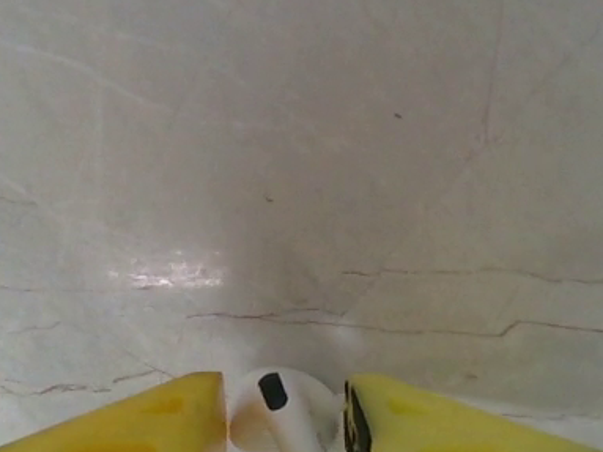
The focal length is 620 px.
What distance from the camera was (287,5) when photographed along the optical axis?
0.077m

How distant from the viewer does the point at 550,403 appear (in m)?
0.097

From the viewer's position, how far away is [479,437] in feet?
0.240

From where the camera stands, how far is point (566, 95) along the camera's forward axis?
0.076 m

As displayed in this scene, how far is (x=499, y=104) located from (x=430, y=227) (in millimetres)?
20

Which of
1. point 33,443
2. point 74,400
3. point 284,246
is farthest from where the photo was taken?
point 74,400

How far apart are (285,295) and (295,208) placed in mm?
15

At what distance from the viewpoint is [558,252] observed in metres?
0.086

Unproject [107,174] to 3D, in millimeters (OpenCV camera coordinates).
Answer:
(-30, -8, 95)

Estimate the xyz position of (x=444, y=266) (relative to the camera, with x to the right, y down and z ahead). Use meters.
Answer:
(0.020, 0.006, 0.090)

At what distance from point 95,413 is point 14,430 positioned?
0.065 meters

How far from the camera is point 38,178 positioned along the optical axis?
0.099 meters

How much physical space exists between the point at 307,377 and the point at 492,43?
0.060 metres

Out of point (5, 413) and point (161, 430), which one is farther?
point (5, 413)

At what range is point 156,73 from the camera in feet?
0.281

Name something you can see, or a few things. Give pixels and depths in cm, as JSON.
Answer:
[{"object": "counter", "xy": [251, 29], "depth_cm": 8.0}, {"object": "white earbud", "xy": [284, 422], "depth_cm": 9.3}]

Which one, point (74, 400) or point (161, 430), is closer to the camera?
point (161, 430)

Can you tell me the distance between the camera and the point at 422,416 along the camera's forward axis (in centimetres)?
7.7
